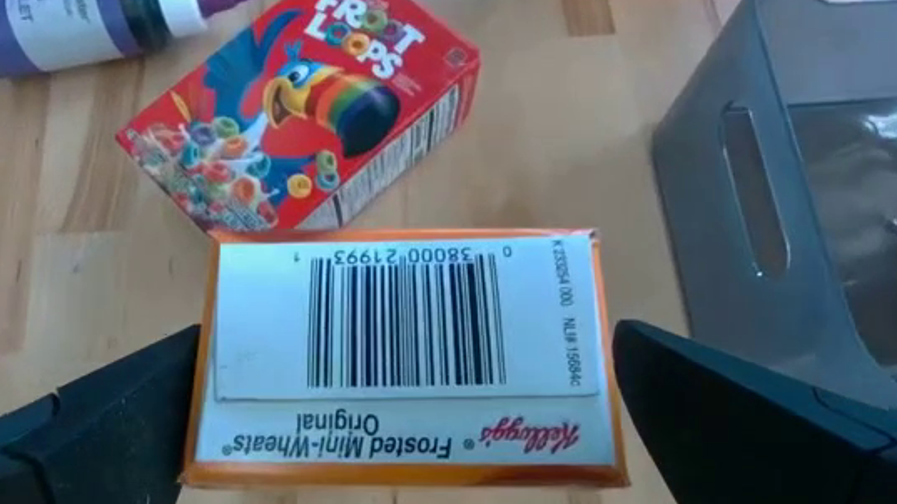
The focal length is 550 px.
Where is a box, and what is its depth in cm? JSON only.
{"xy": [326, 97], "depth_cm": 19.5}
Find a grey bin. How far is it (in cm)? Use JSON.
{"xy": [784, 146], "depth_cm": 14.9}
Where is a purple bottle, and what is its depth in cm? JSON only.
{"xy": [74, 20], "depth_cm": 21.9}
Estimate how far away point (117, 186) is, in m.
0.23
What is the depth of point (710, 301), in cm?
19.3
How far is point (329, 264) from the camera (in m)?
0.09
